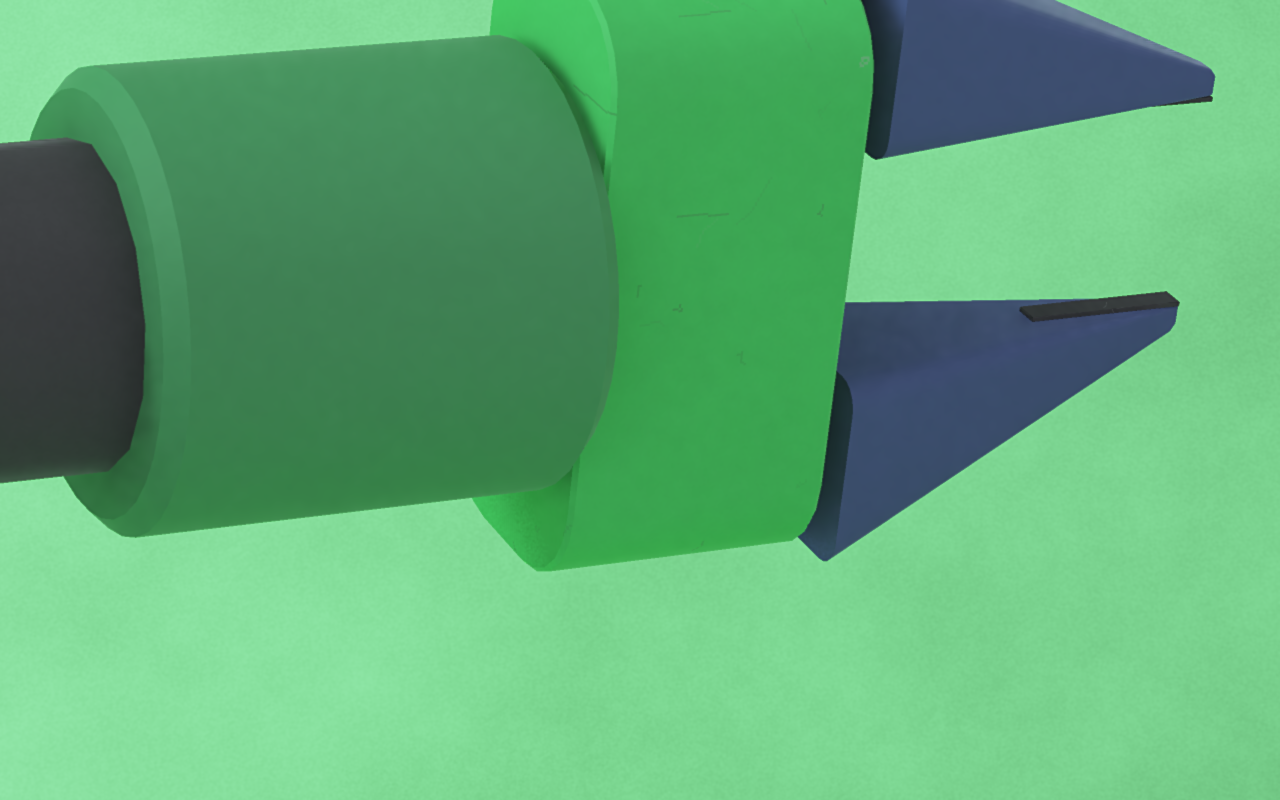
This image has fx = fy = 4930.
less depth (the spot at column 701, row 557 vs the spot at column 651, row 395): spot at column 651, row 395
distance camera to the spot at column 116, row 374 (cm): 69
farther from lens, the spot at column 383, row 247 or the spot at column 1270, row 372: spot at column 1270, row 372
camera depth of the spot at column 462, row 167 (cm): 71
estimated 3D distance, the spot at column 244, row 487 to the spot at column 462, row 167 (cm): 6
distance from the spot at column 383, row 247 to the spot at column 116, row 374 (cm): 4
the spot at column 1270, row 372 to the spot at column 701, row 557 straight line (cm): 11
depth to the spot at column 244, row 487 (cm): 70
